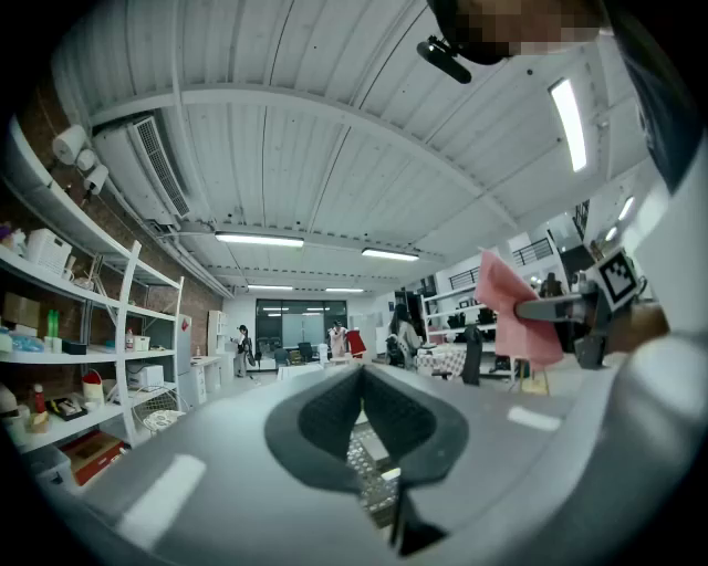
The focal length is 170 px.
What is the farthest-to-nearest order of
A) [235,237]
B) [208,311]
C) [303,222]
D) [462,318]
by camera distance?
[462,318] → [208,311] → [303,222] → [235,237]

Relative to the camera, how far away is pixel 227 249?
2746mm

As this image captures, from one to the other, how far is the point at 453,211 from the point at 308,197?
221.3cm

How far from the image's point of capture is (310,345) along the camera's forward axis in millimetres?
5066

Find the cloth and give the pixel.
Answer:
[514,308]

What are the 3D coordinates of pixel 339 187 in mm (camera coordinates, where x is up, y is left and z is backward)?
(1154, 230, -1848)

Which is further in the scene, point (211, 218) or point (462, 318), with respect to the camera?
point (462, 318)

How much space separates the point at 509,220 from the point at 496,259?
3284 mm

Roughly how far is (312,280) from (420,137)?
3.99 m

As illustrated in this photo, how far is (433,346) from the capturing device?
2.53 metres

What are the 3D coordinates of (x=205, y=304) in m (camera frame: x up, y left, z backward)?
(-0.572, 3.977, -3.431)

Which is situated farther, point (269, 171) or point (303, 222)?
point (303, 222)

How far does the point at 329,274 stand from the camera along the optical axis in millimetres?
4715

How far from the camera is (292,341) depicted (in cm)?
505.0

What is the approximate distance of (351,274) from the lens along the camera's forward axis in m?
4.88

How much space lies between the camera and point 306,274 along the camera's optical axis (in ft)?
14.62

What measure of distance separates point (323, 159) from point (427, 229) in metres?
2.17

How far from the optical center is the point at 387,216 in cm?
246.0
